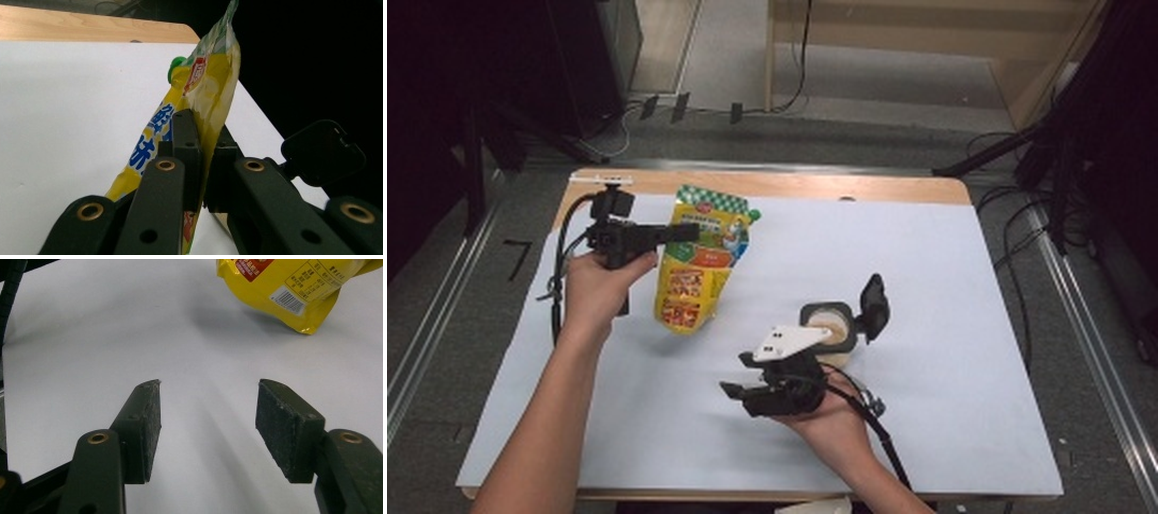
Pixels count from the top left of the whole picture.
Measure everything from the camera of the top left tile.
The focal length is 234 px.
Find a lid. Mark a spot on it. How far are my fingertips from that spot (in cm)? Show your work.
Where the fingertips would meet: at (191, 130), depth ≈ 11.2 cm
Lid: at (322, 153), depth ≈ 28.5 cm
Ahead = object depth − fingertip depth = 28.5 − 11.2 = 17.3 cm
Right of the fingertips ≈ 17.5 cm
Down from the fingertips ≈ 3.2 cm
Distance = √(ahead² + right² + down²) = √(17.3² + 17.5² + 3.2²) = 24.8 cm
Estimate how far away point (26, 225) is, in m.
0.184
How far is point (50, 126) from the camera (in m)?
0.238
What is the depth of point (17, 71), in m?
0.250
